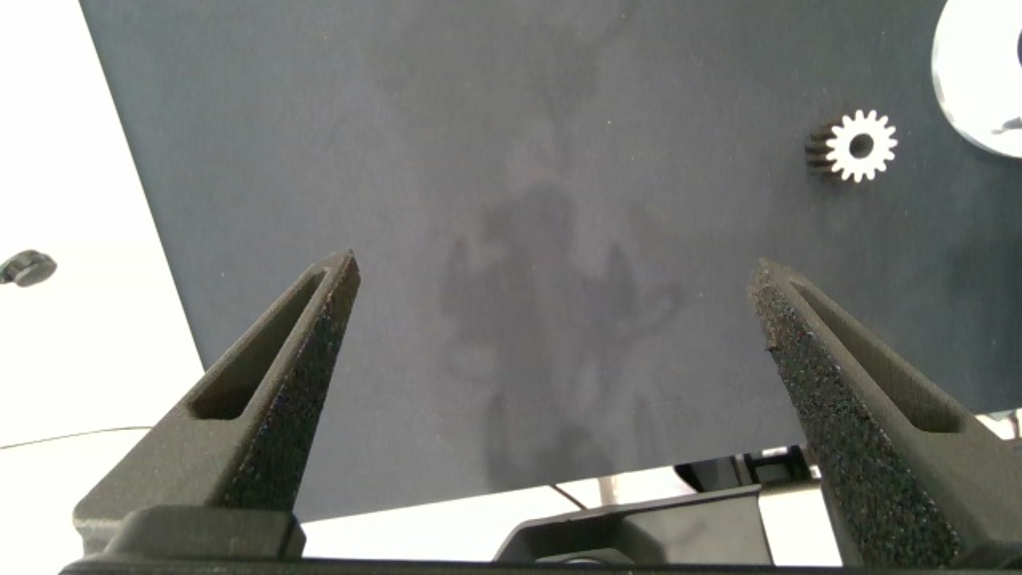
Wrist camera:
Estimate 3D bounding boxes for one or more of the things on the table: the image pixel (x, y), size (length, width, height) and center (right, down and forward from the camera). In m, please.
white gear: [845, 163]; [0.049, 0.040, 0.026]; [0.218, -0.091, 0.326] m

